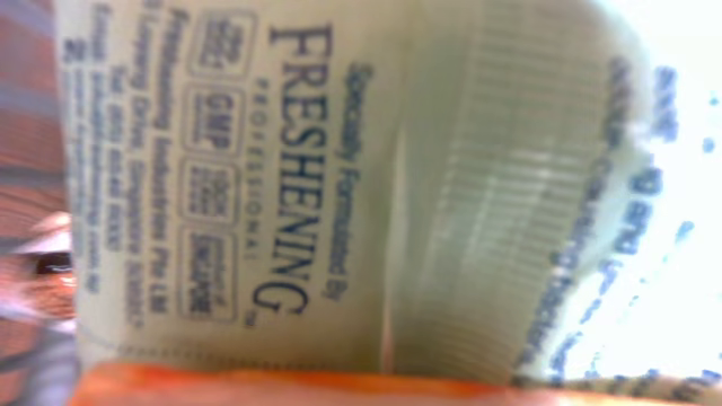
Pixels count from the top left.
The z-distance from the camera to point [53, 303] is 7 in.
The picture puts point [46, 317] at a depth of 7 in.
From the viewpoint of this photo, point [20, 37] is 6 in away.
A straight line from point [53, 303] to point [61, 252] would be 1 in long.
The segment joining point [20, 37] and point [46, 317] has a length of 5 in.
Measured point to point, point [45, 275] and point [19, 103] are 3 in apart.
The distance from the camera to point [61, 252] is 7 in.
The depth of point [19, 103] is 7 in.
